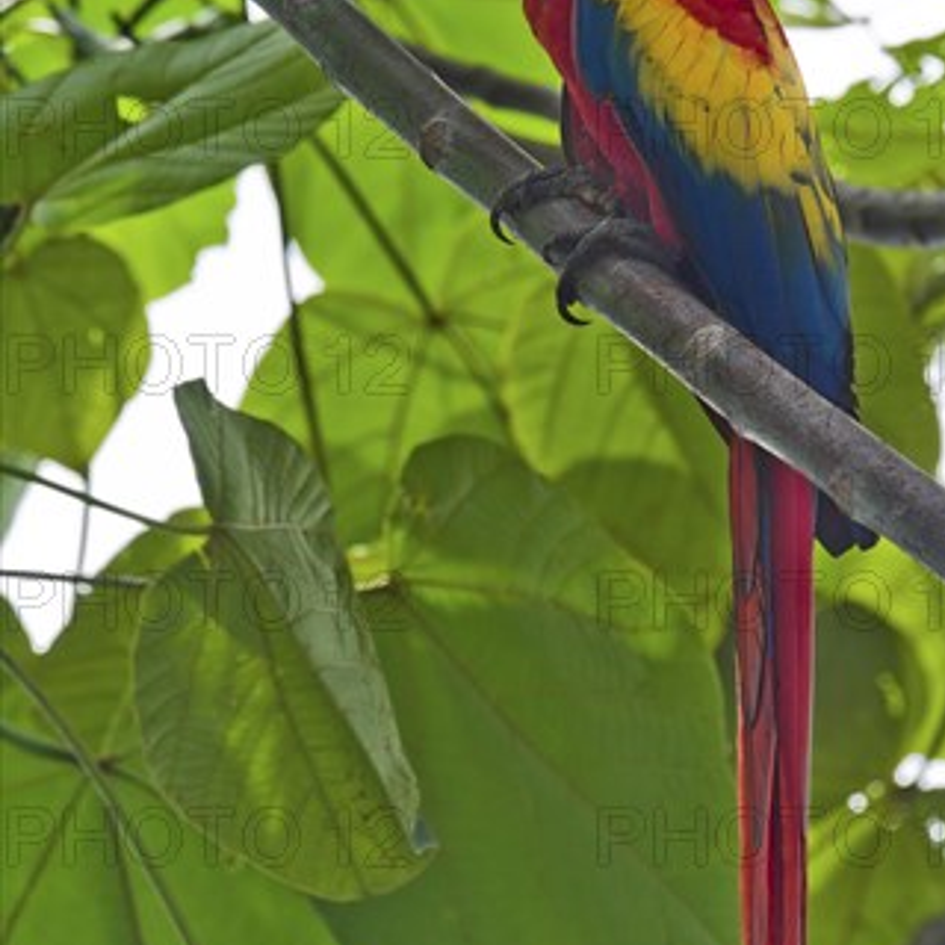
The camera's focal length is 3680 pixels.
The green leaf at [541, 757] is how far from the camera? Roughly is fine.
Approximately 2.1 meters
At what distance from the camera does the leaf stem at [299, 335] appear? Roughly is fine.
Approximately 2.2 meters
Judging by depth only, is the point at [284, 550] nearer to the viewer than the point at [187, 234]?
Yes
